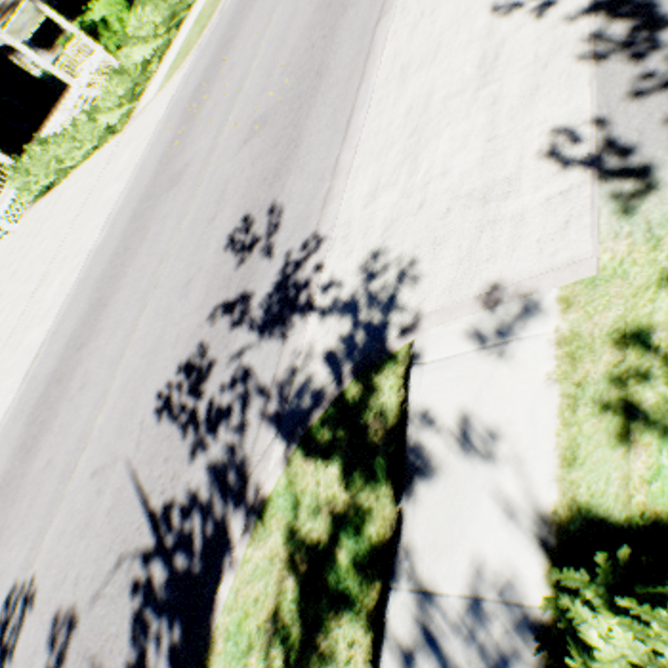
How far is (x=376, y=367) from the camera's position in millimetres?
5486

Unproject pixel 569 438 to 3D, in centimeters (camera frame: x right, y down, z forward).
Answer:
(149, 64, 384)

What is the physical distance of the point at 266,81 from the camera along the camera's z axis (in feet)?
38.9

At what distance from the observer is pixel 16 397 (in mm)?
13620

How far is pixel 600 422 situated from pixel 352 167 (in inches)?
194

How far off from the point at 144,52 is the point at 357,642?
69.2 ft

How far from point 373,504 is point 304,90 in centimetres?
762

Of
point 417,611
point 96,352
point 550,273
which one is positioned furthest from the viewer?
point 96,352

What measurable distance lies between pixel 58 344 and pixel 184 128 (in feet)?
18.3

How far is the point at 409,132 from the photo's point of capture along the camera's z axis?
6913 millimetres

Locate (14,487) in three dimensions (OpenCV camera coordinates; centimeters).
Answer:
(-517, 240, 1111)

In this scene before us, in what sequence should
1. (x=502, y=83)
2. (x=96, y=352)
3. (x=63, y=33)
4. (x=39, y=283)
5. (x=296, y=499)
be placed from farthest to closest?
(x=63, y=33)
(x=39, y=283)
(x=96, y=352)
(x=502, y=83)
(x=296, y=499)

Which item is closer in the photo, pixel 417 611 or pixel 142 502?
pixel 417 611

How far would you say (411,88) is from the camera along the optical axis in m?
7.34

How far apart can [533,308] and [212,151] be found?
9315 millimetres

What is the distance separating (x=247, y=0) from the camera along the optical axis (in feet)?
54.3

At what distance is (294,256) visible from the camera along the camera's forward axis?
301 inches

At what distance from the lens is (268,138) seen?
1028cm

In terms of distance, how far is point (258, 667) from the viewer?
505 cm

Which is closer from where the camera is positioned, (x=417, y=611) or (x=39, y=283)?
(x=417, y=611)

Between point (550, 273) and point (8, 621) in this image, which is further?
point (8, 621)

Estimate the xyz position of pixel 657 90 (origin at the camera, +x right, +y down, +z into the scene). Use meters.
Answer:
(2.63, -1.98, 4.50)

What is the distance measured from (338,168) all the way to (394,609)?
17.5 ft
